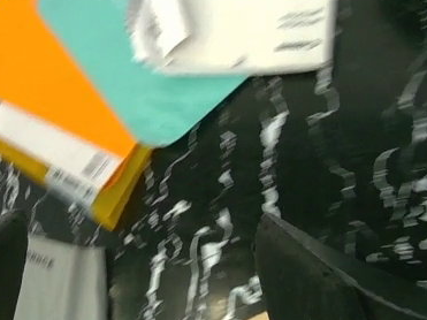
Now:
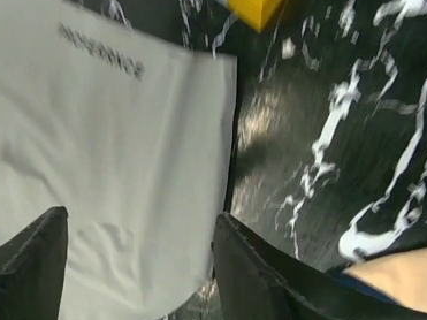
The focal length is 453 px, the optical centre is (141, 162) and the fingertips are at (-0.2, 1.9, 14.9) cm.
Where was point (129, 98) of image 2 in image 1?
[46, 281]
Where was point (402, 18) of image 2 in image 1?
[177, 215]
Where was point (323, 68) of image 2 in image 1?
[146, 247]
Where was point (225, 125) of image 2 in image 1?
[101, 289]
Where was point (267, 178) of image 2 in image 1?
[128, 318]
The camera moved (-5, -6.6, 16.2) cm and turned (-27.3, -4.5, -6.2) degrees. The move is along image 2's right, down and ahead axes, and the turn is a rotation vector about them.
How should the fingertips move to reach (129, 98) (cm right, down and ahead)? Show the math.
In image 1: (46, 281)
Lens distortion: small
Corrected for the turn = (46, 281) rotated by (27.3, 4.5, 6.2) degrees = (83, 52)
Shift in x = 83 - 129 = -46 px
Pixels from centre = 83 - 141 = -58 px
Depth = (focal length * move right - pixels from centre * move ahead) / shift = (453 * (-5) - (-58) * 16.2) / (-46) = (-2265 - (-939.6)) / (-46) = -1325.4 / (-46) = 28.8 cm
Right of the camera = (x - centre x) * depth / focal length = (129 - 141) * 28.8 / 453 = -0.8 cm
Down from the camera = (y - centre y) * depth / focal length = (98 - 162) * 28.8 / 453 = -4.1 cm
Offset = (right, down, depth) - fingertips = (-0.8, -4.1, 28.8) - (-0.2, 1.9, 14.9) = (-0.6, -6.0, 13.9) cm
Between the fingers? no
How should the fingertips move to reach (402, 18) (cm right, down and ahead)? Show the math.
In image 1: (177, 215)
Lens distortion: small
Corrected for the turn = (177, 215) rotated by (27.3, 4.5, 6.2) degrees = (223, -3)
Shift in x = 223 - 402 = -179 px
Pixels from centre = 223 - 141 = 82 px
Depth = (focal length * move right - pixels from centre * move ahead) / shift = (453 * (-5) - 82 * 16.2) / (-179) = (-2265 - 1328.4) / (-179) = -3593.4 / (-179) = 20.1 cm
Right of the camera: about 11.7 cm
Down from the camera: about -6.5 cm
Offset = (right, down, depth) - fingertips = (11.7, -6.5, 20.1) - (-0.2, 1.9, 14.9) = (11.9, -8.4, 5.2) cm
Between the fingers? no
